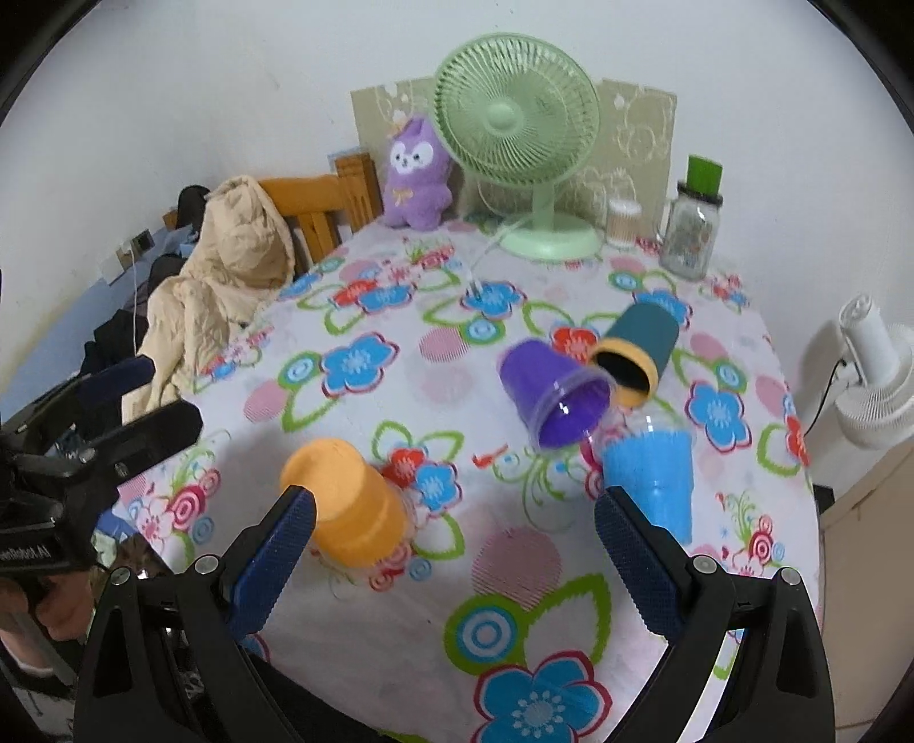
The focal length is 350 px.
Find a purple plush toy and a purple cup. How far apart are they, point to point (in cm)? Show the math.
Purple plush toy: at (417, 194), depth ≈ 49.7 cm
Purple cup: at (560, 422), depth ≈ 26.1 cm
Difference in the image plane ≈ 36.6 cm
Depth difference = 49.7 − 26.1 = 23.6 cm
Straight-line distance = √(difference in the image plane² + depth difference²) = √(36.6² + 23.6²) = 43.5 cm
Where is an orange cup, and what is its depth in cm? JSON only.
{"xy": [363, 519], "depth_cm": 17.8}
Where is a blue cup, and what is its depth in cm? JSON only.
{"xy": [652, 463], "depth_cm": 17.3}
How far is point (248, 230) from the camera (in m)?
0.598
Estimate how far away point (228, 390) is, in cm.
33.4
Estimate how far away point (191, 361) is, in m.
0.423
